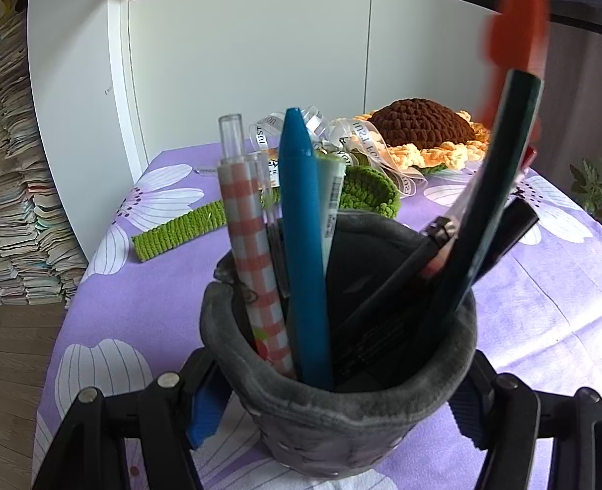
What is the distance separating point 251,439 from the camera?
0.419ft

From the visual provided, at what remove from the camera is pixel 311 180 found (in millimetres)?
74

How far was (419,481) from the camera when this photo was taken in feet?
0.340

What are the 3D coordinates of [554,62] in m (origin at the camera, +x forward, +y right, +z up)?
(0.548, 0.738, 0.559)

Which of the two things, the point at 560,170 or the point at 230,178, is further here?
the point at 560,170

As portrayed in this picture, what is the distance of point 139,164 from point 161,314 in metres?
0.573

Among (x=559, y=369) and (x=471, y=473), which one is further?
(x=559, y=369)

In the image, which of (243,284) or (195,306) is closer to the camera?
(243,284)

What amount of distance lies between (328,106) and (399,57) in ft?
0.683

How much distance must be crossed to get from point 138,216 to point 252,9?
18.98 inches

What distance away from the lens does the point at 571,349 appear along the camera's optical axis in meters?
0.140

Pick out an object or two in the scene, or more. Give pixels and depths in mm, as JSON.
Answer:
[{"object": "dark green pen", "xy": [484, 215], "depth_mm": 53}, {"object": "blue pen", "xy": [305, 240], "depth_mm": 76}, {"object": "checked pen", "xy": [250, 235], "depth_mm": 75}, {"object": "grey felt pen holder", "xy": [339, 398], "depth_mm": 56}]

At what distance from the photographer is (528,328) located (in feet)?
0.533

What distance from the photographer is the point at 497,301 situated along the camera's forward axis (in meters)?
0.187

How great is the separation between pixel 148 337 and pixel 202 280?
0.198 feet

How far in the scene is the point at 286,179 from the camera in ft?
0.240

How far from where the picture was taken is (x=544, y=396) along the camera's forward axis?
5.9 centimetres

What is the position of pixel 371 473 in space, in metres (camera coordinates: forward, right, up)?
(0.111, 0.029, -0.108)
